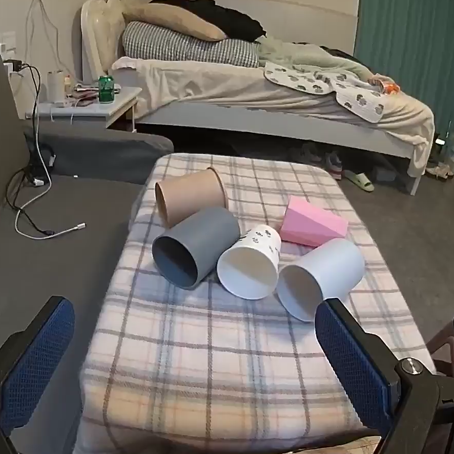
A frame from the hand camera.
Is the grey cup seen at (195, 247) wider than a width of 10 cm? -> no
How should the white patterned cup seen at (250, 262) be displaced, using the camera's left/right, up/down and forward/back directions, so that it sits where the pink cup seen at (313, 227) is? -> 11 cm to the right, then 3 cm up, then 8 cm forward
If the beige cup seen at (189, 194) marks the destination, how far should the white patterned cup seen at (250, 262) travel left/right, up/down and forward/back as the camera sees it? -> 7 cm to the left, then 8 cm up, then 8 cm forward
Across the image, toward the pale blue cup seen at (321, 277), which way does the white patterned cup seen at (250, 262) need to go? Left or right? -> right
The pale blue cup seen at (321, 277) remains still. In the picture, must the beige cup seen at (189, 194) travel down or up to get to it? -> down
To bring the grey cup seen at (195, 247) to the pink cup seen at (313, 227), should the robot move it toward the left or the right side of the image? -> right
